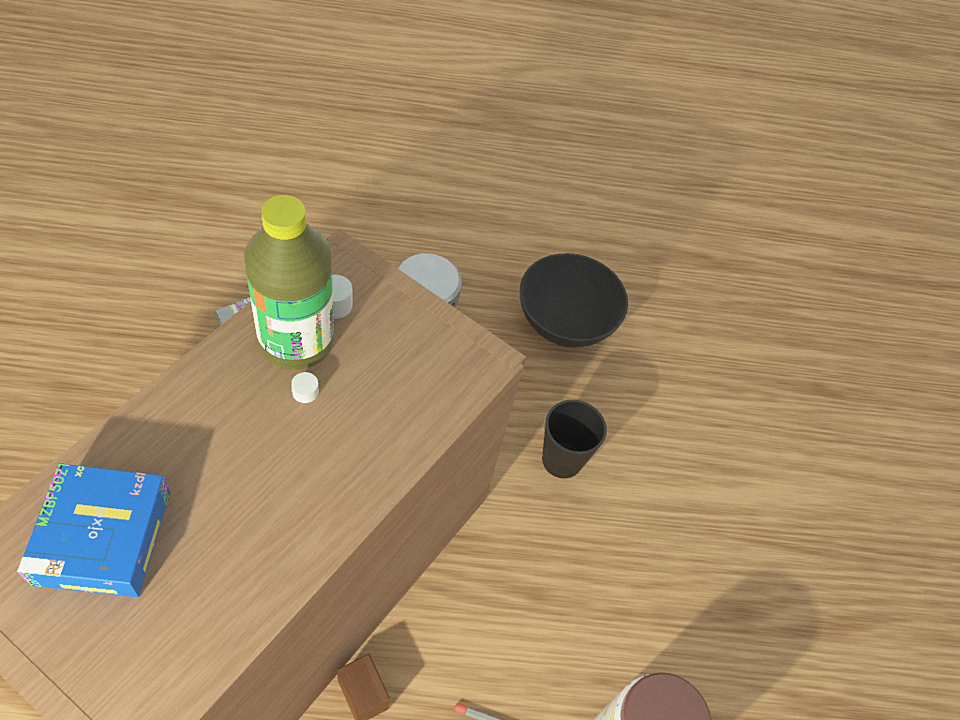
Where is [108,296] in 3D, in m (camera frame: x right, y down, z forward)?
(-0.449, -0.076, 1.069)

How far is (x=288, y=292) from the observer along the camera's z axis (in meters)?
0.642

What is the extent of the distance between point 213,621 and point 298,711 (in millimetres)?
246

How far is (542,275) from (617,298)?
0.099m

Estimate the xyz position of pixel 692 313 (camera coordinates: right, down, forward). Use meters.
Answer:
(0.278, -0.061, 1.159)

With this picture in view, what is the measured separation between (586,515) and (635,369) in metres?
0.211

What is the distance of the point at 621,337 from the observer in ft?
3.685

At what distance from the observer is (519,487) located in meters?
0.992

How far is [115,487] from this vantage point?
2.045 ft

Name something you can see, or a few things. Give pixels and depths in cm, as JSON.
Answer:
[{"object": "cap", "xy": [305, 387], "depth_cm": 70.4}, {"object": "box", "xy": [96, 531], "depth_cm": 60.5}]

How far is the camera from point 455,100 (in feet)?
4.378

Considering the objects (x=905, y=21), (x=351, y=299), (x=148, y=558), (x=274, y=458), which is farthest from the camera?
(x=905, y=21)

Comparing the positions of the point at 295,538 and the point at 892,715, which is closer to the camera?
the point at 295,538

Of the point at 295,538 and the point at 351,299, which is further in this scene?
the point at 351,299

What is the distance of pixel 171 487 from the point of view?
0.659 metres

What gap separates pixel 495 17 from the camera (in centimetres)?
145.9

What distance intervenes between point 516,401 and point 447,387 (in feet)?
1.074

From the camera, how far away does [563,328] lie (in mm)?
1116
